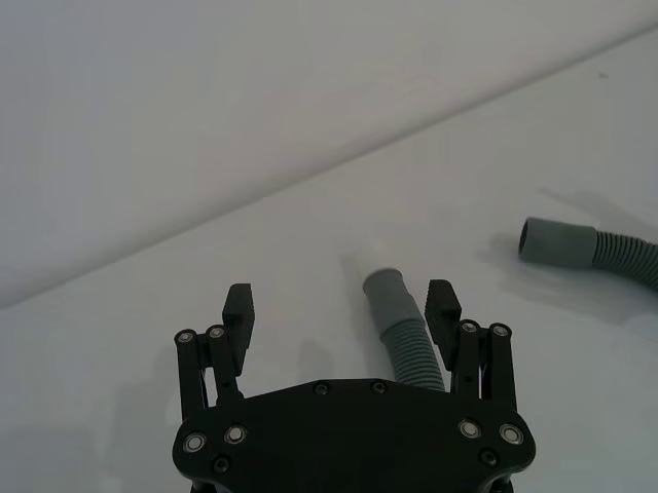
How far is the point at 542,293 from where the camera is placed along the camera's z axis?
27.2 centimetres

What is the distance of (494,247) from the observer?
30.0 centimetres

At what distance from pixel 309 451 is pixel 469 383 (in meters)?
0.06

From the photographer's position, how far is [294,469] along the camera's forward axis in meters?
0.09

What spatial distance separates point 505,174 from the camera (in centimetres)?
35.6

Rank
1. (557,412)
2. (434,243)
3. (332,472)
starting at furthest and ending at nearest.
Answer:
(434,243)
(557,412)
(332,472)

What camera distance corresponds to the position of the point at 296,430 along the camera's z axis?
0.328 ft

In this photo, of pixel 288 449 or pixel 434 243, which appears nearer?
pixel 288 449

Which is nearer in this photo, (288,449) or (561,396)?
(288,449)

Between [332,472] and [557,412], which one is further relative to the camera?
[557,412]

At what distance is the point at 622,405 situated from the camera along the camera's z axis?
220 millimetres

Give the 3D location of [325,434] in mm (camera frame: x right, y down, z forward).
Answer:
(-1, 46, 99)

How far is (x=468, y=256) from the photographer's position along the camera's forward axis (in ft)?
0.97

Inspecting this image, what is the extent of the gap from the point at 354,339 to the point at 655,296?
0.21m

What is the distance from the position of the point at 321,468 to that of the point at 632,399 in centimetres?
21.8

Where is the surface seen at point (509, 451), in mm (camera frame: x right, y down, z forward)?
(43, 48, 95)

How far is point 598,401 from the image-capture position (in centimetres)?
22.2

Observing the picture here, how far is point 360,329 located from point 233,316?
0.12 m

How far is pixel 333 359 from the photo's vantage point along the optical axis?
0.25m

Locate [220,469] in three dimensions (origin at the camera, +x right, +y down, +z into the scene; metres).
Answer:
(-0.025, 0.051, 0.092)

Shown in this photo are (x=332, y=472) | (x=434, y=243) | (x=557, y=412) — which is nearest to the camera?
(x=332, y=472)

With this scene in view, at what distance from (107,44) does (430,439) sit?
10.96 inches
